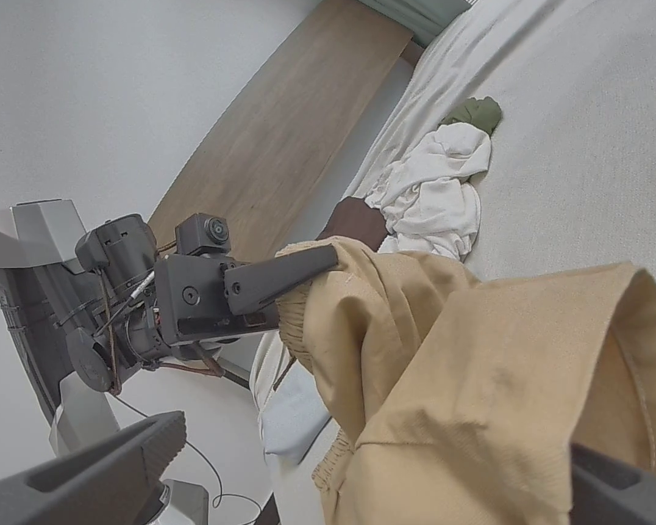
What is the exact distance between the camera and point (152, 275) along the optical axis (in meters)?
0.221

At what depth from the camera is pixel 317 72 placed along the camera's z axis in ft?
3.353

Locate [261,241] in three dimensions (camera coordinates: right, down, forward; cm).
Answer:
(-20.1, -6.3, 95.0)

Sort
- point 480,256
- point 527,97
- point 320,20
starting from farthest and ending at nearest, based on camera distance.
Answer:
point 320,20 → point 527,97 → point 480,256

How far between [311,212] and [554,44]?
32.02 inches

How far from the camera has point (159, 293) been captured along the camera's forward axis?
16.9 centimetres

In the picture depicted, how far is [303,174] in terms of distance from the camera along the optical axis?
98.9 centimetres

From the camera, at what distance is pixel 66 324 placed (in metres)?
0.242

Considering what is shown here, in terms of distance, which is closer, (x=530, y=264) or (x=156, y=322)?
(x=156, y=322)

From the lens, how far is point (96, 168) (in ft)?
2.916

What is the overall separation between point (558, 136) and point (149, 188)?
106.5 centimetres

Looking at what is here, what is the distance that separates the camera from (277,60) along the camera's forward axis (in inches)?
39.23

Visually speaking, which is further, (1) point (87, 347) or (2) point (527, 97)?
(2) point (527, 97)

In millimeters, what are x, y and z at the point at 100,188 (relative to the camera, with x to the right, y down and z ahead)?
(-750, -239, 891)

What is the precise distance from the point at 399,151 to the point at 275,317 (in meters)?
0.607

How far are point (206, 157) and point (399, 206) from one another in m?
0.742

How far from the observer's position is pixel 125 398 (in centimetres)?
90.1

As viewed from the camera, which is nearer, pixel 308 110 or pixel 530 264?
pixel 530 264

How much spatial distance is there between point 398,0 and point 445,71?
588 mm

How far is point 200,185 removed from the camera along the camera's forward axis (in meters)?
0.921

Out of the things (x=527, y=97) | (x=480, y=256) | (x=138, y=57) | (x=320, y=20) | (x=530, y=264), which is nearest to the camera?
(x=530, y=264)

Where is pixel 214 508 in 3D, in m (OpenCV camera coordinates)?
(-0.429, 0.928, 0.979)

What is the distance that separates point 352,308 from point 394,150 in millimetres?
695
